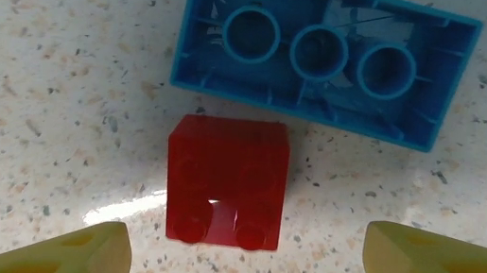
Query: Taking horizontal pixel position as a number rising toward the right, does the small red brick at (227, 180) score higher than the upside-down blue brick at (324, 46)?
[A] no [B] yes
Result: A
Query: To give the small red brick at (227, 180) more sideways clearance from the upside-down blue brick at (324, 46), which way should the small red brick at (227, 180) be slid in the image, left or right?
[A] left [B] right
Result: A
Query: Treating the picture as a map oriented with north at the top, which is further south: the small red brick at (227, 180) or the upside-down blue brick at (324, 46)?
[A] the upside-down blue brick [B] the small red brick
Result: B
